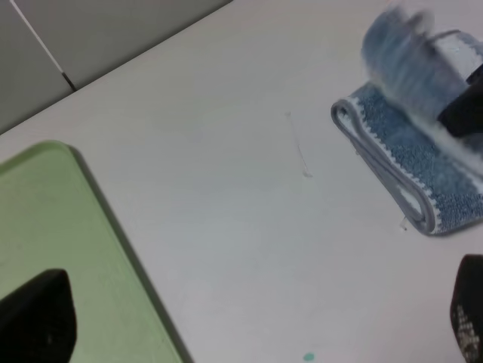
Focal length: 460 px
Please say distance from gripper finger tip until the towel at (436, 190).
Answer: 30.6 centimeters.
